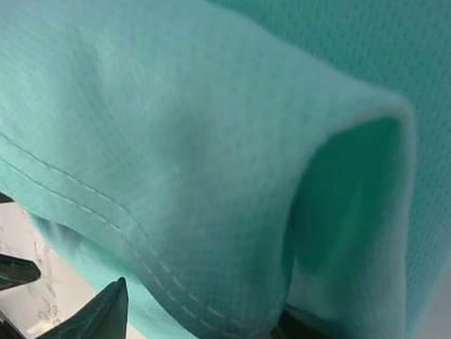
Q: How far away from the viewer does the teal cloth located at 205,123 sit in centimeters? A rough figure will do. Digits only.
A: 9
